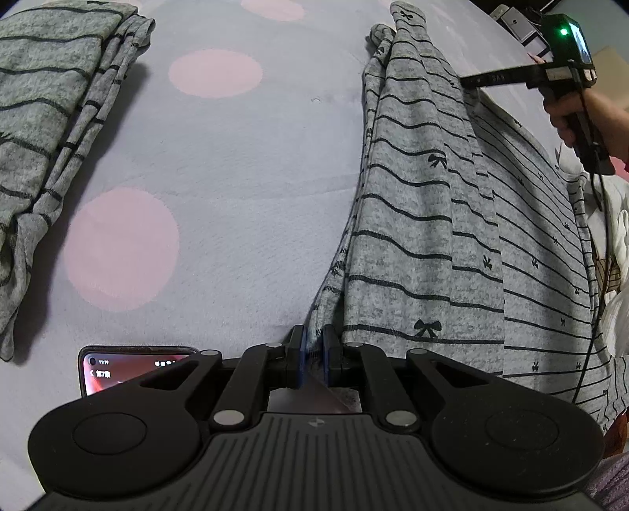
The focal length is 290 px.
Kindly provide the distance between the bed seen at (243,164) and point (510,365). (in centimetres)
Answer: Roughly 27.7 cm in a straight line.
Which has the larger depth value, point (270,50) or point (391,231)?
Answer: Point (270,50), it's more distant.
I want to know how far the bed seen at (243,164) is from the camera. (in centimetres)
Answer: About 17.1 cm.
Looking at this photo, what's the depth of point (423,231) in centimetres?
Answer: The camera is 17.3 cm from point (423,231).
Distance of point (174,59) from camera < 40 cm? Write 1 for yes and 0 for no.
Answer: 1
